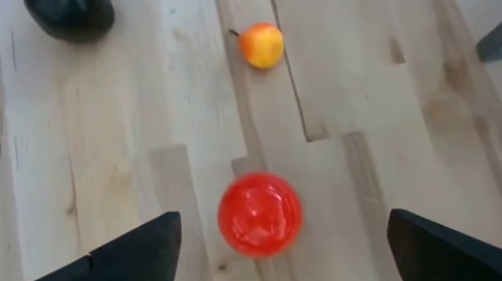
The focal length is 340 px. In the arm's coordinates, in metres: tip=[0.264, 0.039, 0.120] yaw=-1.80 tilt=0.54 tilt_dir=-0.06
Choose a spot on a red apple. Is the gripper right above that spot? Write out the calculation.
Red apple: at (260, 214)
Going straight down, the gripper lands at: (294, 230)
Error right in the image ≈ -0.020 m
Error up in the image ≈ 0.010 m
Image right, in the arm's axes = (cos(yaw), sin(yaw)) = (cos(-1.80), sin(-1.80)) = (-0.227, -0.974)
Image up, in the arm's axes = (-sin(yaw), cos(yaw)) = (0.974, -0.227)
Move = error right × image right + error up × image up = -0.020 × (-0.227, -0.974) + 0.010 × (0.974, -0.227) = (0.014, 0.017) m
Target = tip + move = (0.264, 0.039) + (0.014, 0.017) = (0.278, 0.056) m
Length of the move = √(0.014² + 0.017²) = 0.022 m
Lined up (within 0.02 m)? 0.022 ≥ 0.02, so no
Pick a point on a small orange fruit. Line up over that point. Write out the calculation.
Small orange fruit: at (262, 46)
Going straight down, the gripper lands at: (294, 230)
Error right in the image ≈ -0.020 m
Error up in the image ≈ 0.127 m
Image right, in the arm's axes = (cos(yaw), sin(yaw)) = (cos(-1.80), sin(-1.80)) = (-0.227, -0.974)
Image up, in the arm's axes = (-sin(yaw), cos(yaw)) = (0.974, -0.227)
Move = error right × image right + error up × image up = -0.020 × (-0.227, -0.974) + 0.127 × (0.974, -0.227) = (0.128, -0.009) m
Target = tip + move = (0.264, 0.039) + (0.128, -0.009) = (0.392, 0.030) m
Length of the move = √(0.128² + (-0.009)²) = 0.128 m
Lined up before moving (within 0.02 m)? 0.128 ≥ 0.02, so no
